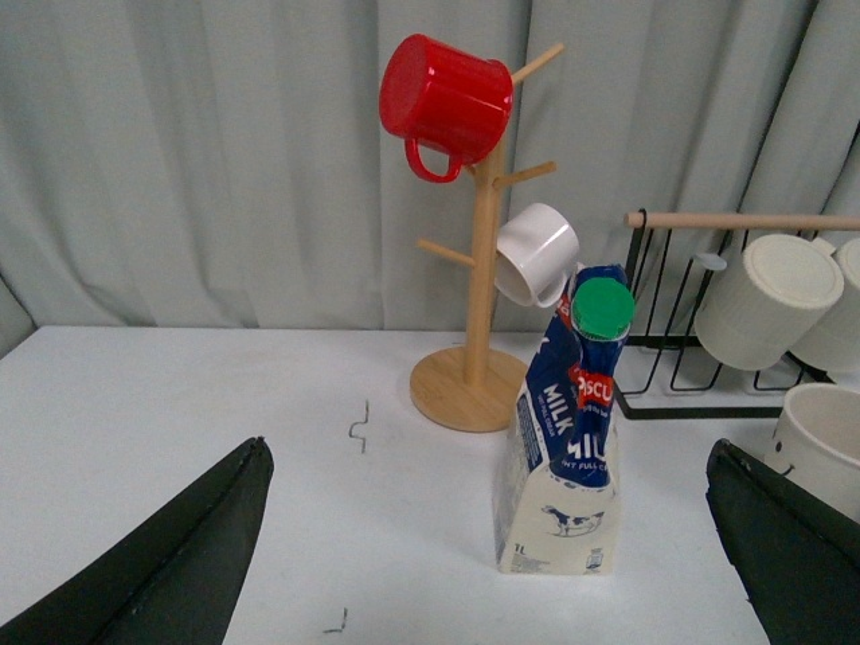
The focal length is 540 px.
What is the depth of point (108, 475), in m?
0.437
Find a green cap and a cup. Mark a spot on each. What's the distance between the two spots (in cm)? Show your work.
Green cap: at (605, 305), depth ≈ 26.8 cm
Cup: at (446, 100), depth ≈ 34.7 cm
Gap across the image ≈ 15.7 cm
Depth gap = 34.7 − 26.8 = 7.9 cm
Straight-line distance = √(gap across the image² + depth gap²) = √(15.7² + 7.9²) = 17.6 cm
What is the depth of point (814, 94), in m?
0.457
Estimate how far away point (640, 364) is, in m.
0.571
